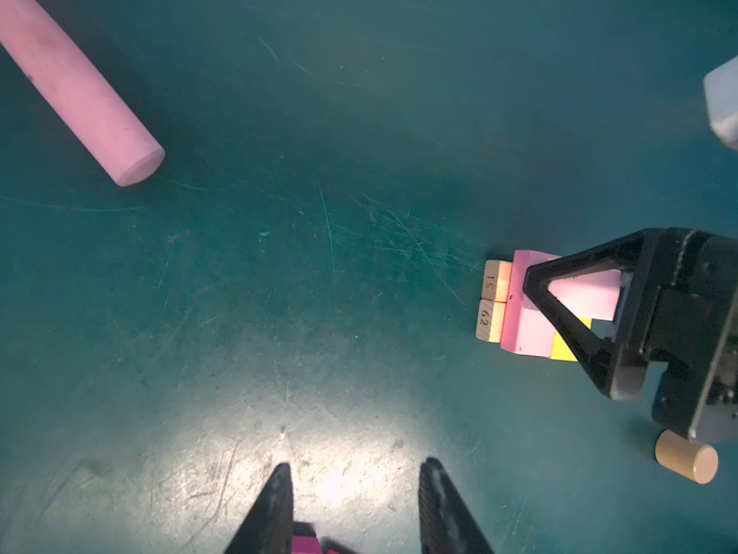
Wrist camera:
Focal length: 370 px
The pink handle lies roughly 18.9 cm from the fingertips.
Distance from the claw tips to the short tan cylinder is estimated at 34.1 cm.
